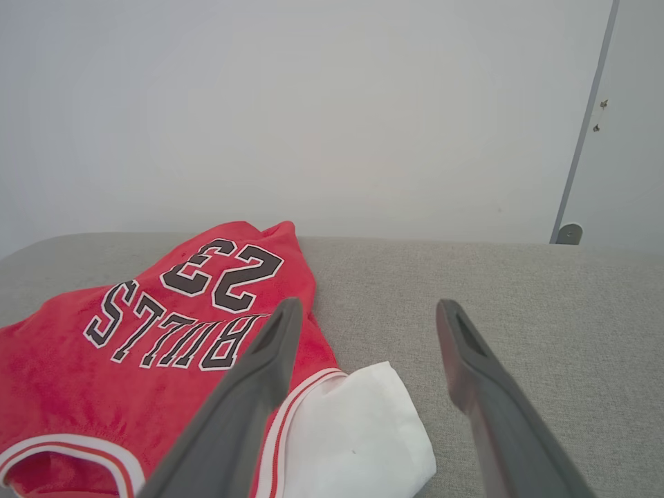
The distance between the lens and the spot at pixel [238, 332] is 28.6 cm.
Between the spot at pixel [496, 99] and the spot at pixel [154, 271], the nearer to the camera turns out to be the spot at pixel [154, 271].
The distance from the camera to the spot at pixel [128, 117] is 67.9 cm.
